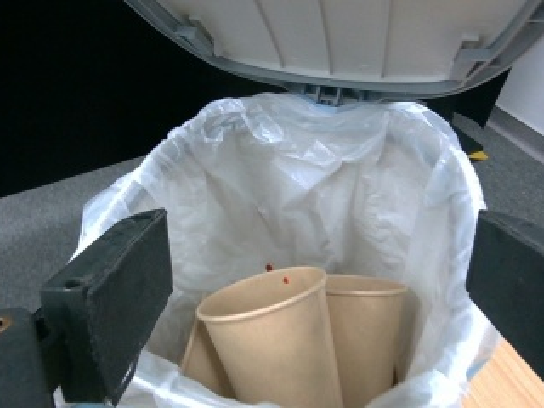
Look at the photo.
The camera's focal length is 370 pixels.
Please report the distance between the lens and the raised lid @ (352, 43). Answer in inches. Roughly is fine.
I'd estimate 8 inches.
Is it the case that the bag @ (310, 186) is closer to the camera than the brown paper cup @ (271, 339)?
no
Give me the depth of the point at (0, 247). Answer in inches. Roughly is fine.
Approximately 52 inches.
